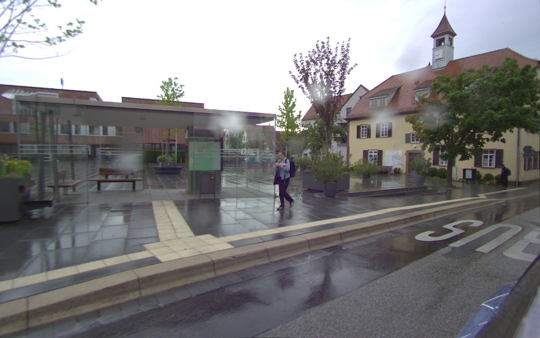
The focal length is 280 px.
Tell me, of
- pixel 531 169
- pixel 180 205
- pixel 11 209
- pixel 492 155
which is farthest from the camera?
pixel 492 155

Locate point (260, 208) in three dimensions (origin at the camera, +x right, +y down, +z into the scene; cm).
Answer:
(-17, 116, 792)

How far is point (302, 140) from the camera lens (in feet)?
114

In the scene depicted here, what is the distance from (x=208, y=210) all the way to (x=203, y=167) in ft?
8.39

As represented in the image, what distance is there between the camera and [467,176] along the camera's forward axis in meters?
24.0

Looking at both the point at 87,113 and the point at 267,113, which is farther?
the point at 267,113

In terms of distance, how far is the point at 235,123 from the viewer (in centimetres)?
1045

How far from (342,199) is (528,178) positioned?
2238 cm

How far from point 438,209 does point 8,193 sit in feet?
37.3

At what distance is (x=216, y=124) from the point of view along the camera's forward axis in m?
10.4

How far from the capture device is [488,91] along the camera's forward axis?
1810 centimetres

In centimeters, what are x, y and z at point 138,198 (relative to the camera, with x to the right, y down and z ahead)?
(-407, 100, 890)

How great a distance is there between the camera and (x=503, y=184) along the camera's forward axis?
72.8 feet

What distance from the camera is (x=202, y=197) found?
9394 mm

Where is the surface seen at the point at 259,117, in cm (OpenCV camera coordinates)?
(-25, -171, 1017)

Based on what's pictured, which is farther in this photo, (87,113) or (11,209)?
(87,113)

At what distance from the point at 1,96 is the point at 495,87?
63246 millimetres

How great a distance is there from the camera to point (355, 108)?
36269 mm

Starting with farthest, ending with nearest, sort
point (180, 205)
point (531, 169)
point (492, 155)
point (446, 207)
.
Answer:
1. point (492, 155)
2. point (531, 169)
3. point (446, 207)
4. point (180, 205)

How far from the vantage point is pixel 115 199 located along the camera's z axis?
8531 millimetres

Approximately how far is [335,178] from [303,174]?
152 cm

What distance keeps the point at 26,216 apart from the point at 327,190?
8902 mm

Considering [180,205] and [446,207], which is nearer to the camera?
[180,205]
